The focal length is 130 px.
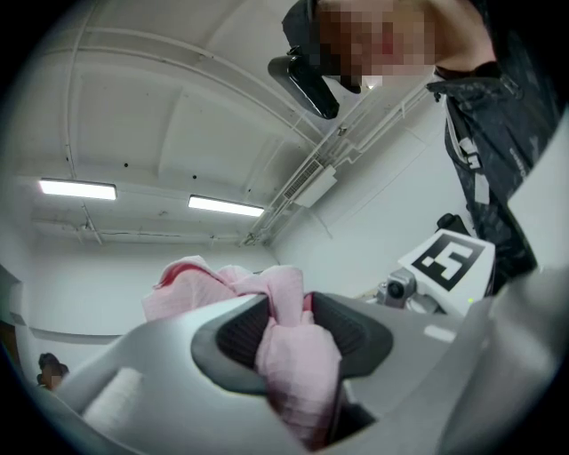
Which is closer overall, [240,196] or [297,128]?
[297,128]

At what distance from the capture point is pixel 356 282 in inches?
89.47

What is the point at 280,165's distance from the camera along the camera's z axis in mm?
2408

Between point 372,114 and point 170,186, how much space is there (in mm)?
3692

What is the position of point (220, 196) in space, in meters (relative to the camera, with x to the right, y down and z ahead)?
(-1.170, -0.528, 2.204)

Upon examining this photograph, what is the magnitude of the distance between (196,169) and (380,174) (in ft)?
10.219

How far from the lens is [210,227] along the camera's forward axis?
8.363ft

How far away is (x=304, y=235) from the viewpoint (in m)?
3.150

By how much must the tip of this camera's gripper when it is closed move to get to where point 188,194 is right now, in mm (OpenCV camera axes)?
(-1447, -530, 1575)

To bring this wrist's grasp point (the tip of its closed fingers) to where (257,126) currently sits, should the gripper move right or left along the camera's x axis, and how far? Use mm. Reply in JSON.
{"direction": "left", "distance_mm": 438}

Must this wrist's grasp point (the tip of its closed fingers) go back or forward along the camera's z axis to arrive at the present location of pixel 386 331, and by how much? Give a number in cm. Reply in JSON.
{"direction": "back", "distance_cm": 6.9}

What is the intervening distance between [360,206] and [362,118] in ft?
5.606

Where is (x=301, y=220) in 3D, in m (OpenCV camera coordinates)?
(0.355, -0.141, 3.238)

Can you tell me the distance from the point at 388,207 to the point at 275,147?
219.6 centimetres

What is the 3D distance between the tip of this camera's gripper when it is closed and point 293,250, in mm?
3266

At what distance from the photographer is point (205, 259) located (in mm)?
2510

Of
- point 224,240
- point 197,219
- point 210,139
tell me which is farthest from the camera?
point 224,240

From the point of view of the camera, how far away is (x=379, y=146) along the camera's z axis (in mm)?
2079

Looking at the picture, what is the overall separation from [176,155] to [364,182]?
10.284ft

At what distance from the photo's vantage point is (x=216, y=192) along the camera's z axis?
7.014 ft

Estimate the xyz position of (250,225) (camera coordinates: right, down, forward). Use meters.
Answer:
(-0.916, -0.034, 3.260)

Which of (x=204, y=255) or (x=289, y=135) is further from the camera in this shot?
(x=204, y=255)

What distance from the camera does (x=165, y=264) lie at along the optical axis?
6.259 ft

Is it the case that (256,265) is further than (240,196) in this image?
Yes

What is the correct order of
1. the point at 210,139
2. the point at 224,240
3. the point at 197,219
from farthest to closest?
the point at 224,240 > the point at 197,219 > the point at 210,139

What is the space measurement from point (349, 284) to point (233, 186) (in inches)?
113.73

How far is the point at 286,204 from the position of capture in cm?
289.5
